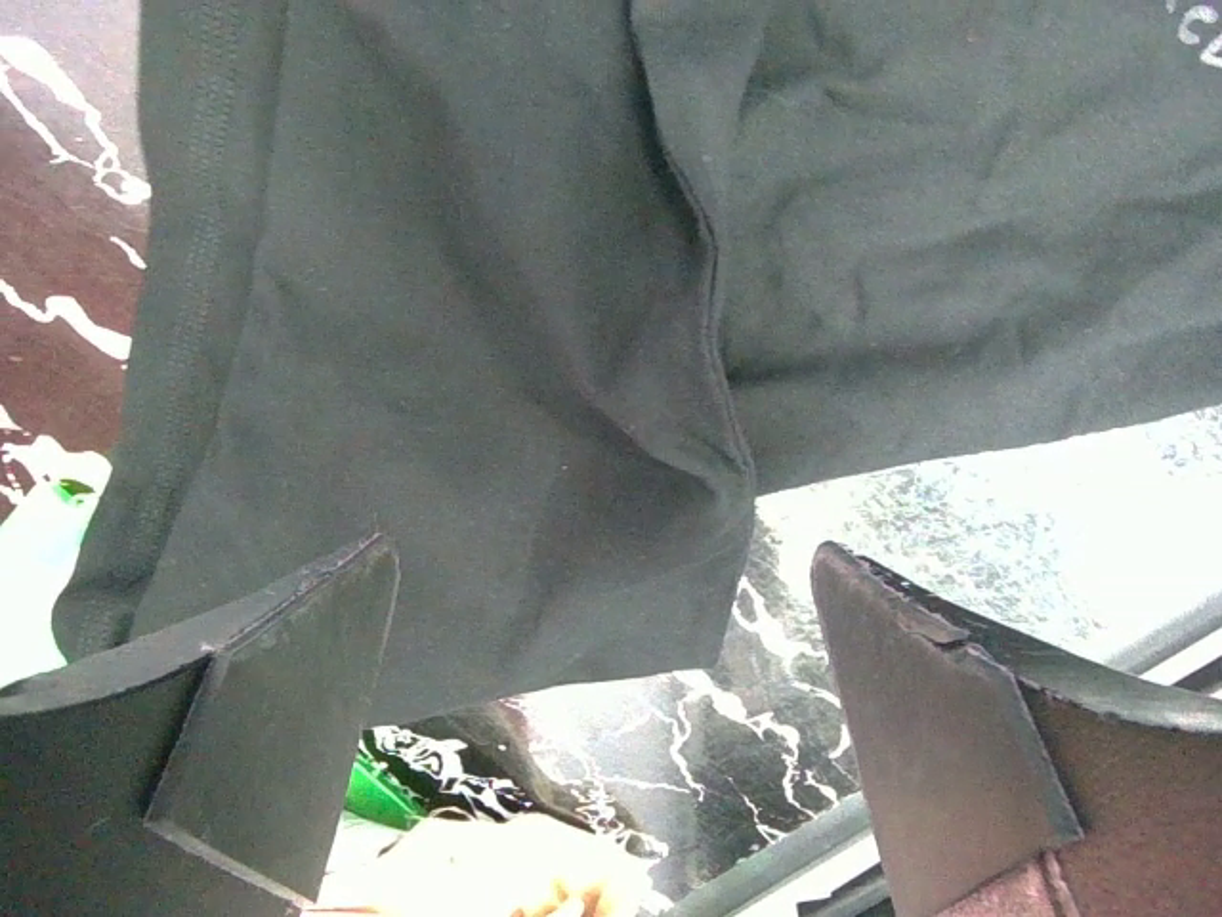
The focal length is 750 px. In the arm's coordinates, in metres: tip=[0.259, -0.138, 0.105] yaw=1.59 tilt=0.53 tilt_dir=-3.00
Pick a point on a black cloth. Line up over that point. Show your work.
Black cloth: pixel (659, 287)
Spot straight below the gripper: (622, 459)
Offset right in the picture: about 0.009 m
Offset up in the picture: about 0.050 m
Picture right, in the arm's axes = (cos(yaw), sin(yaw)) = (cos(1.59), sin(1.59)) = (-0.019, 1.000)
Picture up, in the arm's axes = (-sin(yaw), cos(yaw)) = (-1.000, -0.019)
Move = offset right * picture right + offset up * picture up = 0.009 * (-0.019, 1.000) + 0.050 * (-1.000, -0.019) = (-0.050, 0.008) m
Goal = tip + move = (0.259, -0.138) + (-0.050, 0.008) = (0.209, -0.130) m
Distance to move = sqrt((-0.050)^2 + 0.008^2) = 0.051 m
Lined up to begin with (within 0.02 m)? 0.051 >= 0.02, so no
